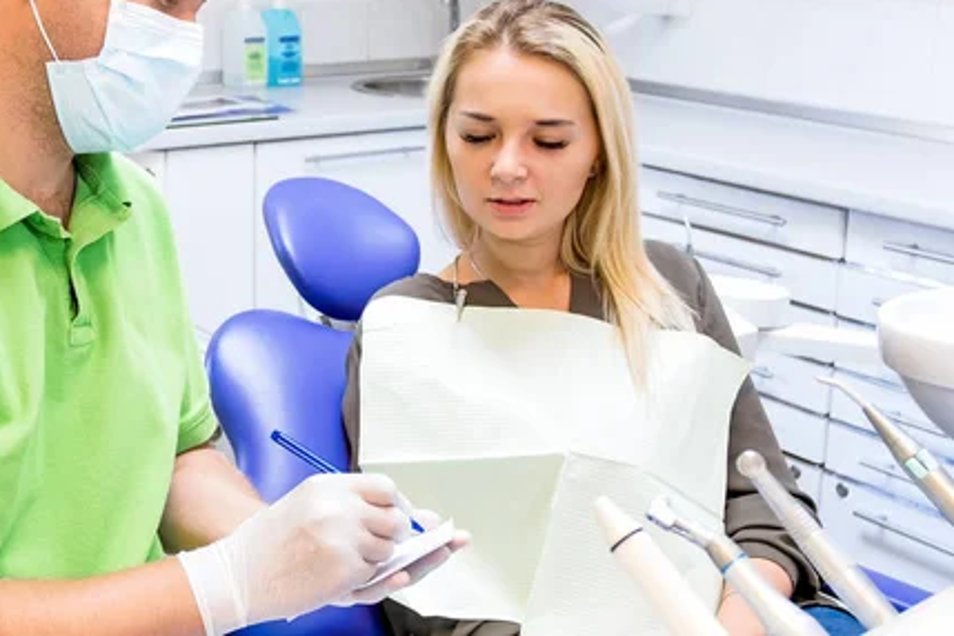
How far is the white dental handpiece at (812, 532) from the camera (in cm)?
73.1
